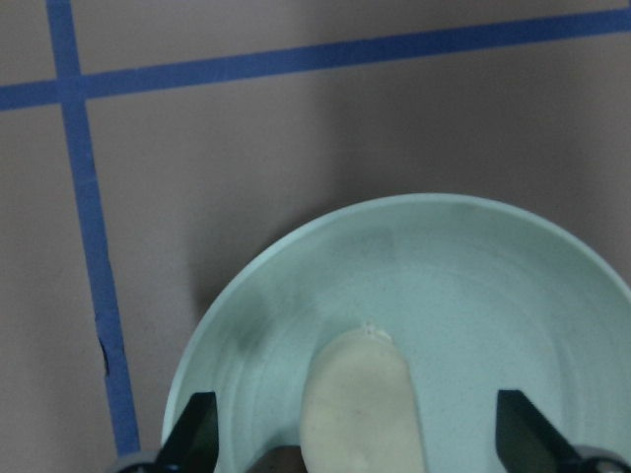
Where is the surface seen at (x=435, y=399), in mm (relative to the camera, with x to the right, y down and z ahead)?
(49, 70, 195)

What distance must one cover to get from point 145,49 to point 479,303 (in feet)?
0.57

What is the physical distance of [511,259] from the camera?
18.5 centimetres

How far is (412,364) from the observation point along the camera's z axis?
193 mm

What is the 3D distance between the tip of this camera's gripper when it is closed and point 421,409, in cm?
4.9

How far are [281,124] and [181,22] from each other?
0.06 meters

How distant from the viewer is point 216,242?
0.624 ft

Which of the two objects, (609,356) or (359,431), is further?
(609,356)

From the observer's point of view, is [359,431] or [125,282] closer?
[359,431]

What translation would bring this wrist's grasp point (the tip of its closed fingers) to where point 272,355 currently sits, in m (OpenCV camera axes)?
(-0.031, -0.009, 0.028)

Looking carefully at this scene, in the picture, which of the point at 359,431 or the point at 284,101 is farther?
the point at 284,101

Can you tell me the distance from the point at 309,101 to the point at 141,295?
106 millimetres

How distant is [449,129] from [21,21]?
0.18 meters

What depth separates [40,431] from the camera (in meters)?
0.19

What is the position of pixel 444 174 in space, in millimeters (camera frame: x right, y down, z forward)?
(52, -26, 192)

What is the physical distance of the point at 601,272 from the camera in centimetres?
17.4

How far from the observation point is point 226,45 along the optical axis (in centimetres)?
18.6

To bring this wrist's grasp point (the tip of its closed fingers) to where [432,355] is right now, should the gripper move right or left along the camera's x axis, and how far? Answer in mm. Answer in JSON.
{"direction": "right", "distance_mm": 36}

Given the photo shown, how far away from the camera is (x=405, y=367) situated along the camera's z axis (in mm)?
162

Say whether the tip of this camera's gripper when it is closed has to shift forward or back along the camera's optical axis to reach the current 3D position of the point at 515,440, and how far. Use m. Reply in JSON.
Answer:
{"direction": "back", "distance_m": 0.029}

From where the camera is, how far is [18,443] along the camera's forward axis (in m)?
0.19

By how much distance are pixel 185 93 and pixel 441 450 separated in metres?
0.18

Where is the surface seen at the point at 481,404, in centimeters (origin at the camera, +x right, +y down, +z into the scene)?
(6.9, 7.3, 19.6)

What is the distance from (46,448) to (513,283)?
20.9 centimetres

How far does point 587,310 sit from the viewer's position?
7.26 inches
